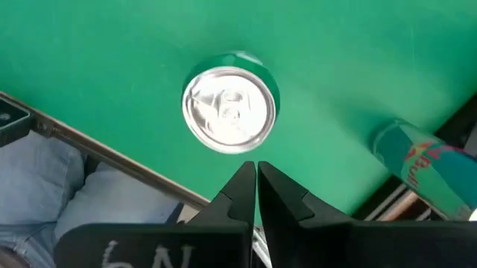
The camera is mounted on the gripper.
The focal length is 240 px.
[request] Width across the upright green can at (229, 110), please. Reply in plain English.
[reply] A grasp on the upright green can at (229, 110) requires a jaw opening of about 61 mm.
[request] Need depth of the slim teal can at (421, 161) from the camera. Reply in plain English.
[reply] The camera is separated from the slim teal can at (421, 161) by 204 mm.
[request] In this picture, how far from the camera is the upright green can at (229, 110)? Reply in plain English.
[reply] The depth at the upright green can at (229, 110) is 145 mm.
